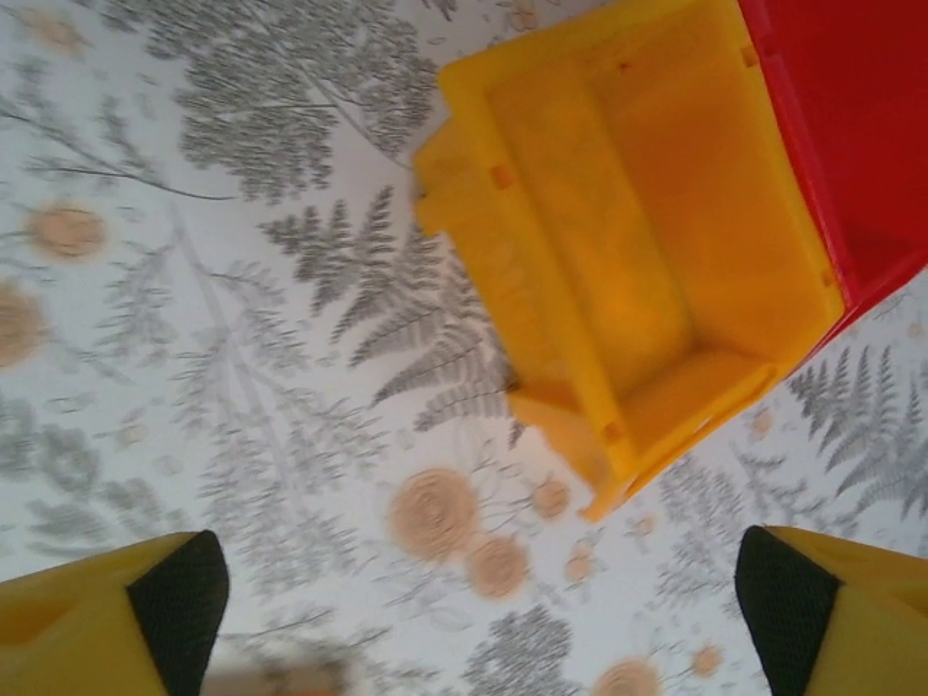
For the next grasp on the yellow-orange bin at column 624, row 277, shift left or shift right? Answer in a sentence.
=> With respect to the fingers, the yellow-orange bin at column 624, row 277 is located on the right.
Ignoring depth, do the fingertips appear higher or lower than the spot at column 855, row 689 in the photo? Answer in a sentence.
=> In the photo, the fingertips appear higher than the spot at column 855, row 689.
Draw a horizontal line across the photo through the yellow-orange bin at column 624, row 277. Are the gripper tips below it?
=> Yes.
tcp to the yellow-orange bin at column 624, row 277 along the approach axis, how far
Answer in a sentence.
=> In the pointing direction, the distance still to close between the jaws and the yellow-orange bin at column 624, row 277 is 7.6 in.
